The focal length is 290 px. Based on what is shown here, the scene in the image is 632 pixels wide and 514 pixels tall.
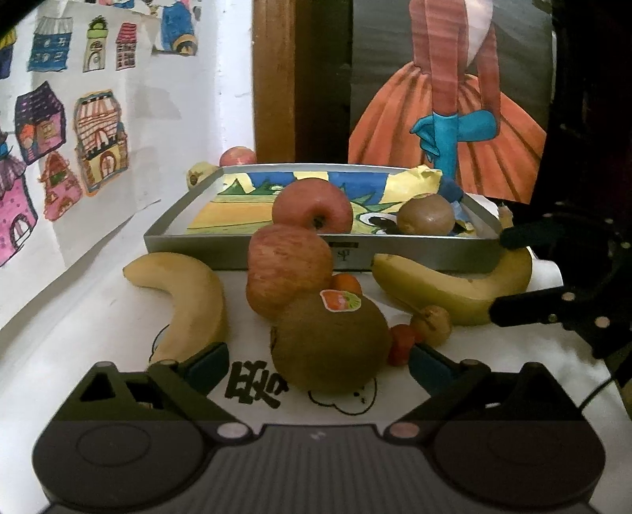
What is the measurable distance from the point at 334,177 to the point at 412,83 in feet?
1.35

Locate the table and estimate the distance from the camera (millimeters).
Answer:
[79, 316], 190 millimeters

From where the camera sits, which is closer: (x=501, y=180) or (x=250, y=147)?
(x=250, y=147)

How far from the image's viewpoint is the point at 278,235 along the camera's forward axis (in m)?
0.17

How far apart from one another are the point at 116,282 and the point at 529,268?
374mm

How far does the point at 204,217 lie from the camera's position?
1.151 ft

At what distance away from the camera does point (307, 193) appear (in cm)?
23.3

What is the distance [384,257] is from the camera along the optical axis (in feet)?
0.68

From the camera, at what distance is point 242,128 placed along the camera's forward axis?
1.648 feet

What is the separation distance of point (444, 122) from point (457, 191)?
0.42 meters

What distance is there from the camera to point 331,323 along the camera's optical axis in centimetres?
13.8

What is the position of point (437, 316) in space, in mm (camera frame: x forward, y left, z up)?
(176, -76, -28)

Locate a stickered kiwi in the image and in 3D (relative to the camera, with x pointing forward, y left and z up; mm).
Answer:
[331, 344], at (136, -6, -33)

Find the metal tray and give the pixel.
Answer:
(369, 256)

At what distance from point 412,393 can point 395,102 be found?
2.310 ft

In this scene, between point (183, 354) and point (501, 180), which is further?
point (501, 180)

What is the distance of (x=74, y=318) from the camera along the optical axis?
0.617 feet

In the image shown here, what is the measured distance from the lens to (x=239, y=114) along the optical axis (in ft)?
1.60

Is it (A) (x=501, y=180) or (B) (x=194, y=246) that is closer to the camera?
(B) (x=194, y=246)

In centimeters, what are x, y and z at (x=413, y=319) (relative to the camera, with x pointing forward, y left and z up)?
(18.2, -6.2, -3.0)
